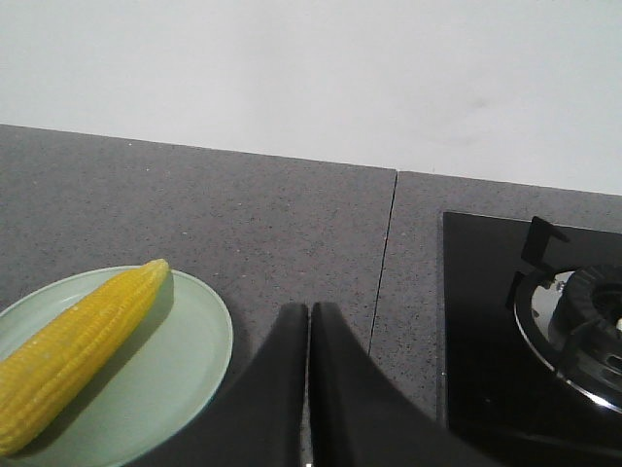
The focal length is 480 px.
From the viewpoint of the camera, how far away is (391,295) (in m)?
0.455

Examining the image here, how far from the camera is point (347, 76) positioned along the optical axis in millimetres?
619

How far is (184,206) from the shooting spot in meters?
0.584

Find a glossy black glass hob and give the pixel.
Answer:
[476,322]

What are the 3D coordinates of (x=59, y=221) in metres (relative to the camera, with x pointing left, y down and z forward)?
(0.284, 0.004, 0.551)

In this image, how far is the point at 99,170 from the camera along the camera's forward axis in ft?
2.151

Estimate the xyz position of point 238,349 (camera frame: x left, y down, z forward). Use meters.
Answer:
(0.059, 0.109, 0.397)

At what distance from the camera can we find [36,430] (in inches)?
11.89

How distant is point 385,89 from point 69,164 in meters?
0.440

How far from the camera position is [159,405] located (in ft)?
1.129

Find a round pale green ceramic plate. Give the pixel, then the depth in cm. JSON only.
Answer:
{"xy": [190, 361], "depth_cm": 37.6}

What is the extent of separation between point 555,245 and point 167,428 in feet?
1.384

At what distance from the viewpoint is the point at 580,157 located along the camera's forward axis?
611 millimetres

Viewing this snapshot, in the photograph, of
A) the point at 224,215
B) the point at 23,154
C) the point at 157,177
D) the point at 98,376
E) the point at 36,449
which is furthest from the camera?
the point at 23,154

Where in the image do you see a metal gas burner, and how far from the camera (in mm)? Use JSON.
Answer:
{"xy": [583, 326], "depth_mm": 331}

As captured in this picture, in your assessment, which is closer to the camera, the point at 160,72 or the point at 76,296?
the point at 76,296

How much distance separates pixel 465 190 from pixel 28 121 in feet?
2.213

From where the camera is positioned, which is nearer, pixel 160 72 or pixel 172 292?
pixel 172 292

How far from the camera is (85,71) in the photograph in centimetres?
69.9

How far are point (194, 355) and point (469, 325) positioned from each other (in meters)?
0.233
